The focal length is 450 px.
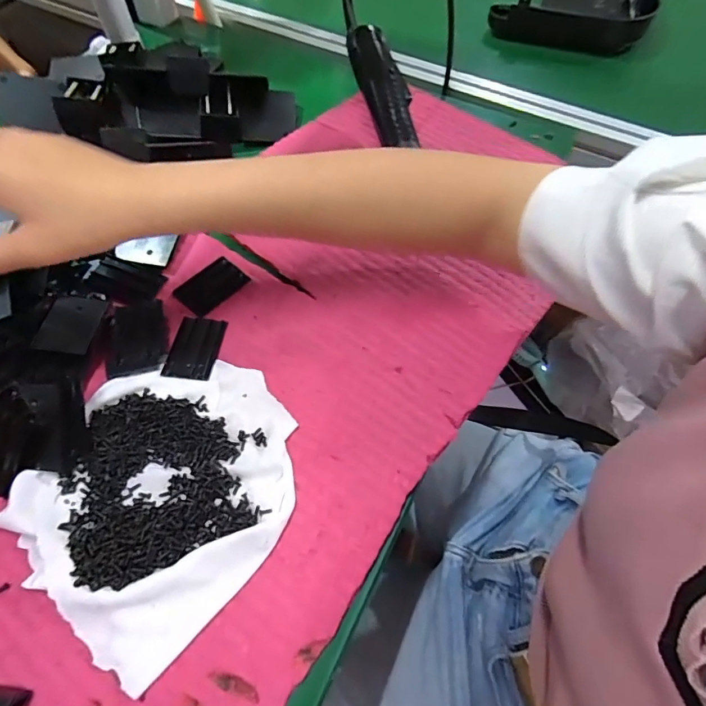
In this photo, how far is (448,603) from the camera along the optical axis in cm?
43.6

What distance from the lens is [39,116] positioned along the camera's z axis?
462 millimetres

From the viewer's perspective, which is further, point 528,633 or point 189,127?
point 189,127

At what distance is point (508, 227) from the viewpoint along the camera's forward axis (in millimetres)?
298

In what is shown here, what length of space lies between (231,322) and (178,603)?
0.644ft

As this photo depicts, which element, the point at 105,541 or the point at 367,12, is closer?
the point at 105,541

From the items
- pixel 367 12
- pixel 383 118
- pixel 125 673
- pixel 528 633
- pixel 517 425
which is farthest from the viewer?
pixel 367 12

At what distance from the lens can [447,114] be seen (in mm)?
506

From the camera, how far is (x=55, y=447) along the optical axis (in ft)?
0.947

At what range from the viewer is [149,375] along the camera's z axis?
330 millimetres

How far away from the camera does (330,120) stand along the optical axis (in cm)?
49.8

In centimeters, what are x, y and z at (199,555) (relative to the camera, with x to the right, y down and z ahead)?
(-9.1, 12.0, 26.7)

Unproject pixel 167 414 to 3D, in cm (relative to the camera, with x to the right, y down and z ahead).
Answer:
(-12.7, 4.2, 31.0)

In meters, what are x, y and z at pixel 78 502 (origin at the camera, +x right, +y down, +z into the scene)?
(-0.174, 0.095, 0.286)

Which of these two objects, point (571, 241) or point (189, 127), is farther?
point (189, 127)

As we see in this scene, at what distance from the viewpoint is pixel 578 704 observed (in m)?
0.259

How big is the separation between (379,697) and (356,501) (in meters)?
0.284

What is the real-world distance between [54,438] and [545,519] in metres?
0.399

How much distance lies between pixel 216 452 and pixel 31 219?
0.563 feet

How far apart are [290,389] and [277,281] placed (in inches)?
4.09

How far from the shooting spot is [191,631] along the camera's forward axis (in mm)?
254

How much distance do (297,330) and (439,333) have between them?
0.372 feet

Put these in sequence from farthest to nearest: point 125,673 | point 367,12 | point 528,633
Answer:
point 367,12, point 528,633, point 125,673
